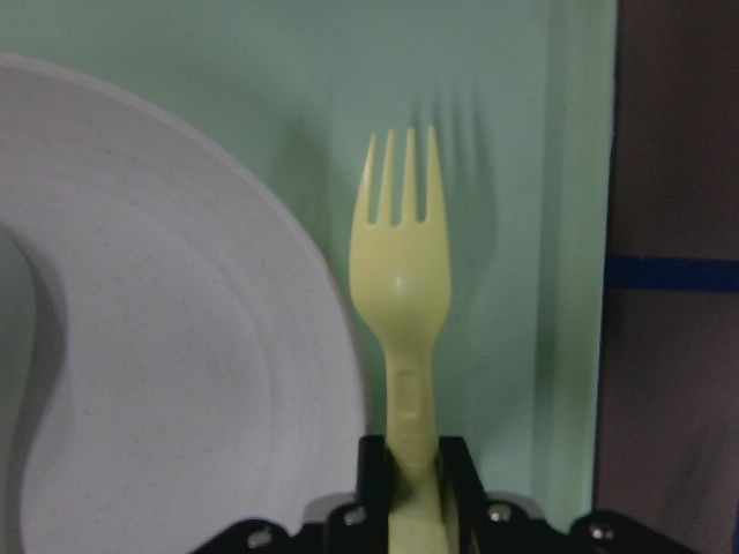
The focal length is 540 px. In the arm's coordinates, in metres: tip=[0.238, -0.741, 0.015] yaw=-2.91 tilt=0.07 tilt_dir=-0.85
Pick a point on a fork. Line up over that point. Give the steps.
Fork: pixel (398, 260)
Spot straight below the gripper: (411, 471)
Offset right in the picture ~ -0.003 m
Offset up in the picture ~ 0.063 m
Picture right, in the arm's axes = (cos(yaw), sin(yaw)) = (cos(-2.91), sin(-2.91)) = (-0.973, -0.230)
Picture up, in the arm's axes = (-sin(yaw), cos(yaw)) = (0.230, -0.973)
Move = offset right * picture right + offset up * picture up = -0.003 * (-0.973, -0.230) + 0.063 * (0.230, -0.973) = (0.017, -0.061) m
Target = tip + move = (0.238, -0.741) + (0.017, -0.061) = (0.255, -0.802) m
Distance to move = sqrt(0.017**2 + (-0.061)**2) = 0.063 m
Lined up before the move (within 0.02 m)? 0.063 >= 0.02, so no
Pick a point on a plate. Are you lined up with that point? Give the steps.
Plate: pixel (193, 404)
Spot straight below the gripper: (411, 471)
Offset right in the picture ~ -0.067 m
Offset up in the picture ~ 0.019 m
Picture right, in the arm's axes = (cos(yaw), sin(yaw)) = (cos(-2.91), sin(-2.91)) = (-0.973, -0.230)
Picture up, in the arm's axes = (-sin(yaw), cos(yaw)) = (0.230, -0.973)
Move = offset right * picture right + offset up * picture up = -0.067 * (-0.973, -0.230) + 0.019 * (0.230, -0.973) = (0.070, -0.003) m
Target = tip + move = (0.238, -0.741) + (0.070, -0.003) = (0.308, -0.744) m
Distance to move = sqrt(0.070**2 + (-0.003)**2) = 0.070 m
Lined up (within 0.02 m)? 0.070 >= 0.02, so no
